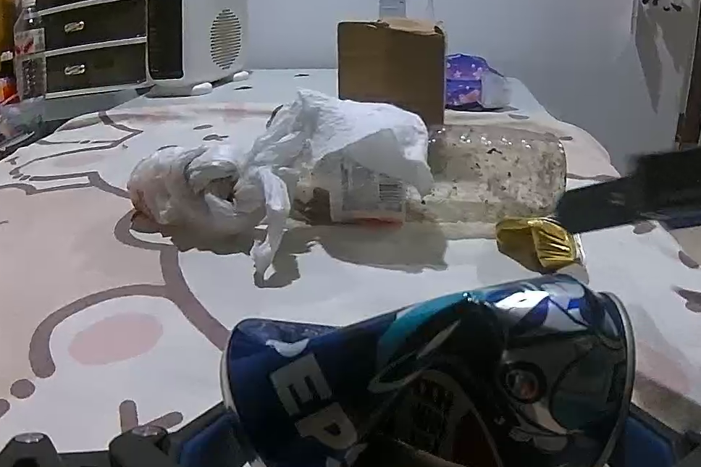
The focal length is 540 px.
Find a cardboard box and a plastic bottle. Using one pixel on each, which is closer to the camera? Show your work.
Cardboard box: pixel (393, 58), depth ≈ 41.9 cm
Plastic bottle: pixel (27, 28), depth ≈ 79.8 cm
Comparison: 41.9 < 79.8
Answer: cardboard box
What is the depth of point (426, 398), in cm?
12.7
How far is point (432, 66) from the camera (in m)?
0.427
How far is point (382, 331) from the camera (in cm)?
12.1
